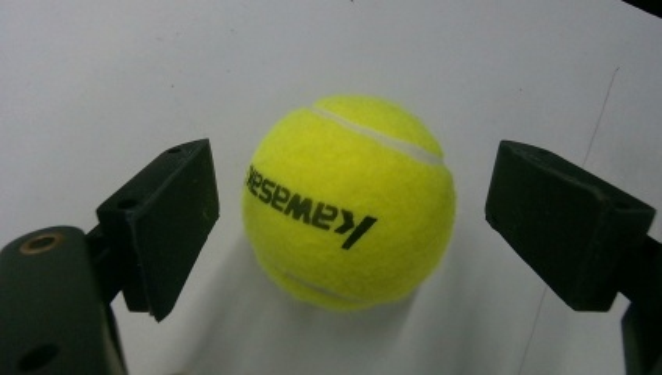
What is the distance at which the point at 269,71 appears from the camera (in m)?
0.167

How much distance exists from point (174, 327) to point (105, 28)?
147 millimetres

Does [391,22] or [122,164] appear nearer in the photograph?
[122,164]

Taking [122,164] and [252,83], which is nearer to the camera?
[122,164]

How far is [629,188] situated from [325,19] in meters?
0.179

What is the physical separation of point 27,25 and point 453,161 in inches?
8.42

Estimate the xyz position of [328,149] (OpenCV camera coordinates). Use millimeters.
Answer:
(-1, -9, 84)

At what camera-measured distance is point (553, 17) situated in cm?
20.9

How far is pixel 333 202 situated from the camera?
0.264ft

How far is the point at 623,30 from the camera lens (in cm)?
21.2

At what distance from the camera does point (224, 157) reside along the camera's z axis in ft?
0.484

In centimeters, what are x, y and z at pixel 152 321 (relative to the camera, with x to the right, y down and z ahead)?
(-6.4, 4.8, 12.0)

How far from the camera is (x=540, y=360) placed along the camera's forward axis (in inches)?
5.21

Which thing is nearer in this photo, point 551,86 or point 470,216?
point 470,216

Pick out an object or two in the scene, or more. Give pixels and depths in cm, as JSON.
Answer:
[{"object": "ball", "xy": [348, 202], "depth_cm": 8.0}]

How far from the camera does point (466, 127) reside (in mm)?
170

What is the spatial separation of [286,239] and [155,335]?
0.072 metres

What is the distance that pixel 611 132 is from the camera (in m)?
0.180
